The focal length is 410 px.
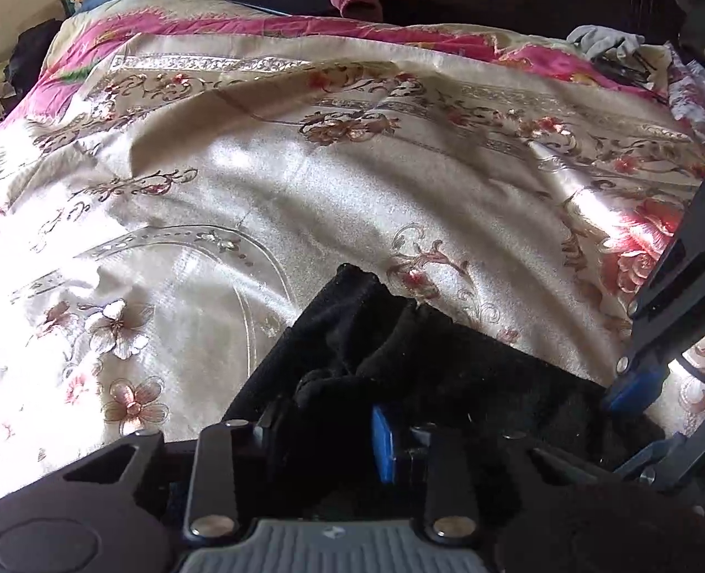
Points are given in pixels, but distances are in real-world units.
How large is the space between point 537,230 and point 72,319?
346mm

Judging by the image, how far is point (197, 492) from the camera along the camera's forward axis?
0.066 meters

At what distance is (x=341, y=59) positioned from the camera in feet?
1.599

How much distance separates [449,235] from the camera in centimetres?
27.0

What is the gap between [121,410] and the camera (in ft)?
0.667

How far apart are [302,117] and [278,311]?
0.246 meters

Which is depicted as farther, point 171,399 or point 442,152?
point 442,152

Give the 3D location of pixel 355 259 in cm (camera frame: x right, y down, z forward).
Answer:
(0.2, -1.7, 26.9)

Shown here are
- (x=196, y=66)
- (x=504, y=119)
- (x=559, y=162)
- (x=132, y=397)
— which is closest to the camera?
(x=132, y=397)

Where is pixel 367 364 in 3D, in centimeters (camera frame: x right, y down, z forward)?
(0.6, 3.0, 15.8)

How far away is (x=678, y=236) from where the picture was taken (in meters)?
0.127

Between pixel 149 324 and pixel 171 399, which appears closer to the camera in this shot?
pixel 171 399

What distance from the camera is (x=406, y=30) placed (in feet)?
1.719

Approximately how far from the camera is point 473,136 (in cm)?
35.7

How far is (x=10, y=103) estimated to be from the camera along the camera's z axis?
1.023 metres

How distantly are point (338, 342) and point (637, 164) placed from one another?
12.25 inches

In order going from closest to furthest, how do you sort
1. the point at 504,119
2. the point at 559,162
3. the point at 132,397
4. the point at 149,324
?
the point at 132,397, the point at 149,324, the point at 559,162, the point at 504,119

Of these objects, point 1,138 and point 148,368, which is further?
point 1,138

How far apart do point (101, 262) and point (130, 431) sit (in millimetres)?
165

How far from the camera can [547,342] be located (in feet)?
0.685

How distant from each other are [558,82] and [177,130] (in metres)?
0.440

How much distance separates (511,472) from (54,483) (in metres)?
0.092

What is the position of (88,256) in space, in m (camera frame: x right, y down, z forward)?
(-0.228, -0.029, 0.303)
